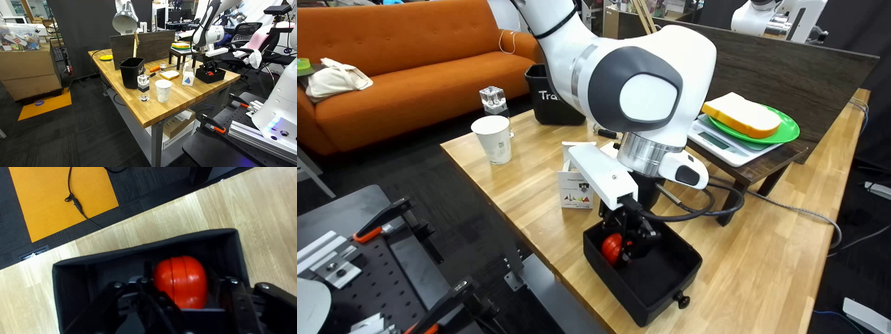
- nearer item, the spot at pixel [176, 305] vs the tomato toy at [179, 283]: spot at pixel [176, 305]
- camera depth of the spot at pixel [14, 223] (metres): 1.081
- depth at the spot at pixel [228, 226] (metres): 0.193
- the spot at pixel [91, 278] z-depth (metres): 0.209
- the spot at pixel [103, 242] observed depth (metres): 0.216
